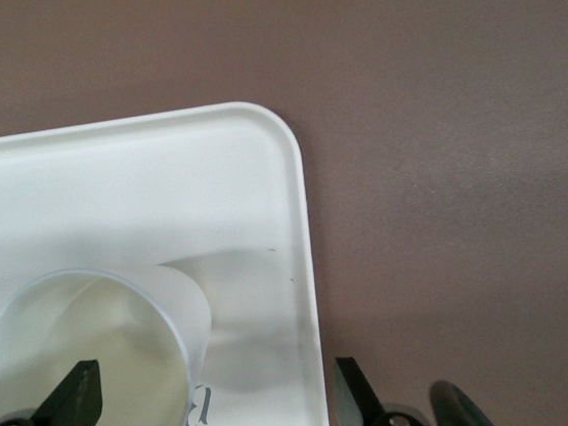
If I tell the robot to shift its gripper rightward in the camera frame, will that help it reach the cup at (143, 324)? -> no
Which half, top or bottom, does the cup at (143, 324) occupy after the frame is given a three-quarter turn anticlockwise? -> top
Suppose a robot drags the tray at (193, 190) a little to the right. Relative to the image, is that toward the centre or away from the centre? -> toward the centre
